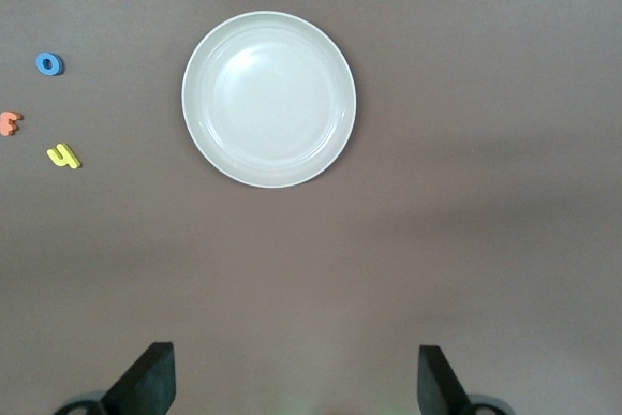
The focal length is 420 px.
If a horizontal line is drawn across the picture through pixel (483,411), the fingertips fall above it.
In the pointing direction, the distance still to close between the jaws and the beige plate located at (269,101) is 348 millimeters.
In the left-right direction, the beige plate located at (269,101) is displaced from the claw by 55 millimeters left.
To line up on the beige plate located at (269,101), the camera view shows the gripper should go up.
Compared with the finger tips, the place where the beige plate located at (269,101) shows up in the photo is higher.
